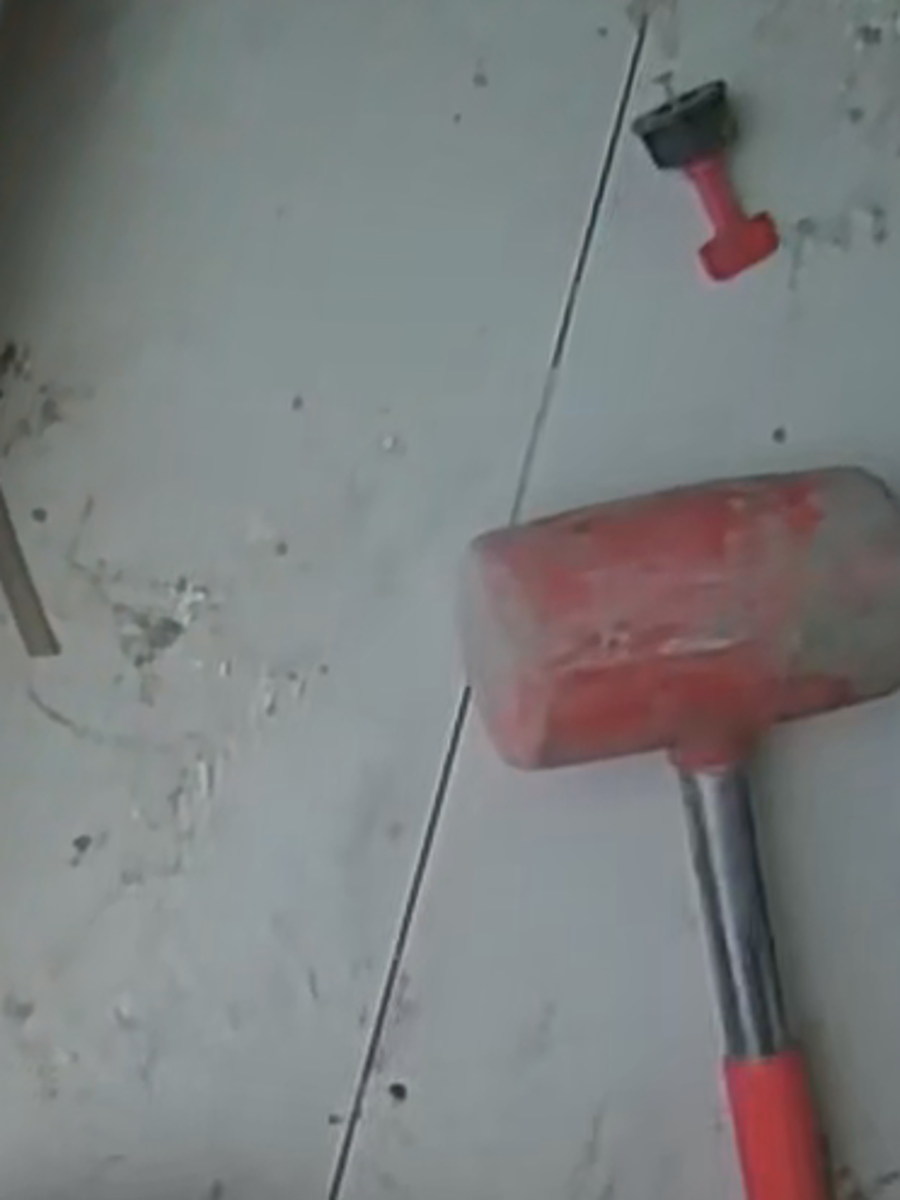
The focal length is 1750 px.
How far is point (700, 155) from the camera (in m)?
0.53
